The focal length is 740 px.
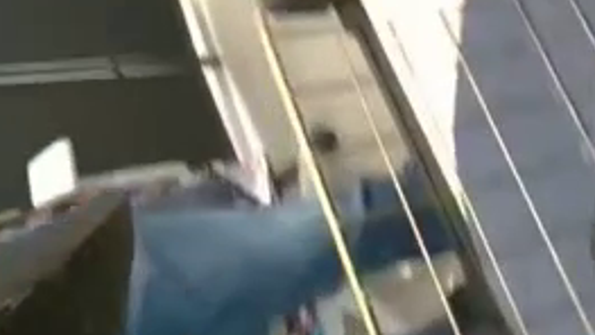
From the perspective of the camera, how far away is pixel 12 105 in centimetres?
211.1

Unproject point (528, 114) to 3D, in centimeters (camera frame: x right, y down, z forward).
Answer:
(11.1, -2.6, 35.3)

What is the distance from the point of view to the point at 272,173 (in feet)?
7.514

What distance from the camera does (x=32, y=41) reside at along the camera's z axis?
87.63 inches

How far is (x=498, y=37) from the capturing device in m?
0.361

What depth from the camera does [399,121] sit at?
1.433ft

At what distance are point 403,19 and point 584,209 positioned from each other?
0.152 m

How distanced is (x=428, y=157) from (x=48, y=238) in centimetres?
35.0

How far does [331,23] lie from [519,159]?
0.559 feet

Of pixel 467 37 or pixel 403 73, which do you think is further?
pixel 403 73

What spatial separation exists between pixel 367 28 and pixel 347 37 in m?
0.020

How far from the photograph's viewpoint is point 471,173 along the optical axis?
1.290 ft

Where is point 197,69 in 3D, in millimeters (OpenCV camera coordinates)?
(-344, -343, 2511)

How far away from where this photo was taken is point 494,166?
0.378m

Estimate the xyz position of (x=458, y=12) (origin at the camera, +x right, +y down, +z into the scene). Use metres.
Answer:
(0.085, -0.083, 0.383)

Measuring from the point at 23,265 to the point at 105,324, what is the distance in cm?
2.0

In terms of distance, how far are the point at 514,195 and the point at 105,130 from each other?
1997 mm

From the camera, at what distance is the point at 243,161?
7.813 feet

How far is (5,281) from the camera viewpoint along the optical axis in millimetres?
75
